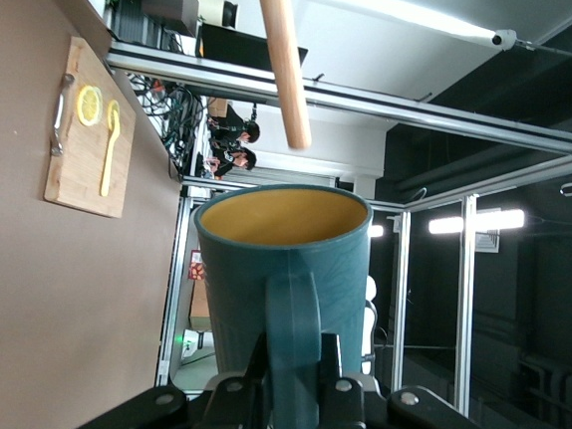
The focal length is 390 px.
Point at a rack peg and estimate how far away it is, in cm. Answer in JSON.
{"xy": [281, 54], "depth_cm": 14.9}
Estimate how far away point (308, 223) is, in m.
0.216
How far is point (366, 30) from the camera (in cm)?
361.1
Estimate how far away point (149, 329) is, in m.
1.461
